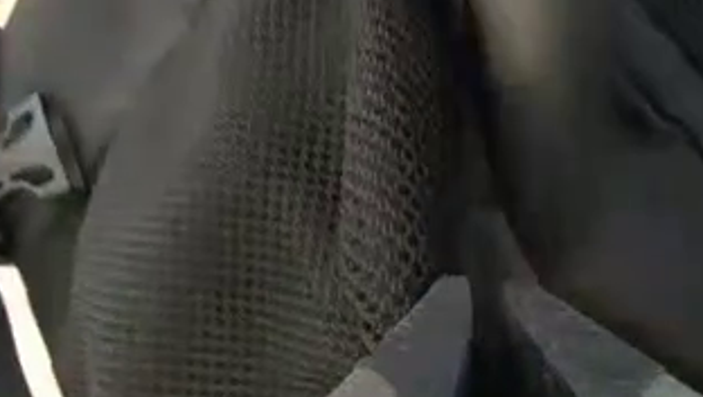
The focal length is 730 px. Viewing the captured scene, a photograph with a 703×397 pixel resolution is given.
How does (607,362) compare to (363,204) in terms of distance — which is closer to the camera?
(607,362)

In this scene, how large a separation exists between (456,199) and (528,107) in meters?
0.019

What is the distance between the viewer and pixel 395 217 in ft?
0.351

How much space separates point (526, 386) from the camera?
0.072 m

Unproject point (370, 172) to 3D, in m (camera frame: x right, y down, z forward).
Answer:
(0.003, -0.004, 0.110)

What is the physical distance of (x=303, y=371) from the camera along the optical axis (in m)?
0.110

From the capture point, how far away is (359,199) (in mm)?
110

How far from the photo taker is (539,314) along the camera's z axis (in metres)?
0.088

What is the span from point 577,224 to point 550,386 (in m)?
0.046

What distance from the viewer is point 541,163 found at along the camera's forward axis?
0.370 feet

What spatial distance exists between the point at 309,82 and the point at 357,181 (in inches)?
0.83

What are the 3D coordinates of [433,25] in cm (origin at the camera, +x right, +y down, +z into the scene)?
(1.3, -2.8, 11.7)

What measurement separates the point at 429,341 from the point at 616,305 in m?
0.039

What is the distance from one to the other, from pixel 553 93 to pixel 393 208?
0.033 meters

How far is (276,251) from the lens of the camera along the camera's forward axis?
11.7cm

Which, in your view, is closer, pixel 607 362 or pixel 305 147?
pixel 607 362

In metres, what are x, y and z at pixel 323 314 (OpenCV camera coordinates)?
(-0.004, 0.017, 0.110)

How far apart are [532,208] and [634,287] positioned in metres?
0.019

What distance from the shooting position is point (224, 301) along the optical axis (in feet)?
0.389

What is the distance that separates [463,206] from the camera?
0.112 metres
